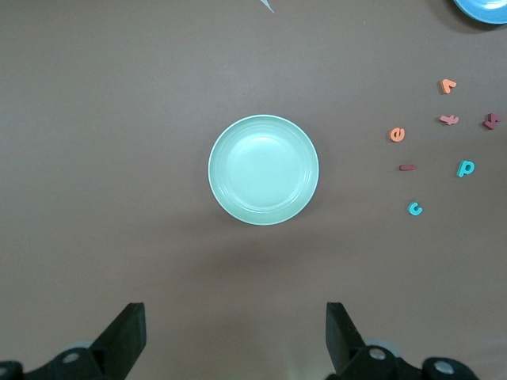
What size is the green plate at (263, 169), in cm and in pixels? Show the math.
Physical size ≈ 19.9 cm
Edge pixels: (207, 170), (319, 170)
Apparent size = 319 - 207 = 112 px
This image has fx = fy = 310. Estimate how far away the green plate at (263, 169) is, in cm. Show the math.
Depth = focal length * physical size / apparent size = 310 * 19.9 / 112 = 55.1 cm
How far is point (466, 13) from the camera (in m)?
0.521
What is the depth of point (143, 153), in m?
0.561
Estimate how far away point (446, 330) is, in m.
0.641
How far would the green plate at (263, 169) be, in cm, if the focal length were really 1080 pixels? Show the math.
Depth = focal length * physical size / apparent size = 1080 * 19.9 / 112 = 191.9 cm
